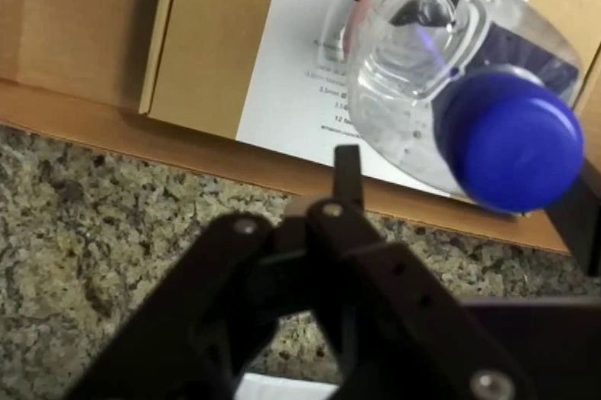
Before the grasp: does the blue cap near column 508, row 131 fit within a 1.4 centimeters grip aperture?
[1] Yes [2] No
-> [2] No
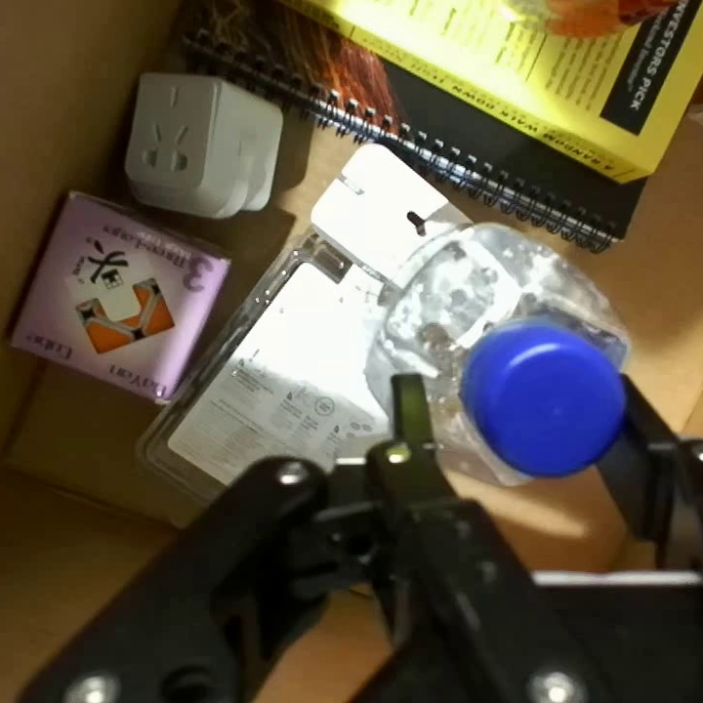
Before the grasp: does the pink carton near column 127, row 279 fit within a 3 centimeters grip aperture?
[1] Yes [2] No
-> [2] No
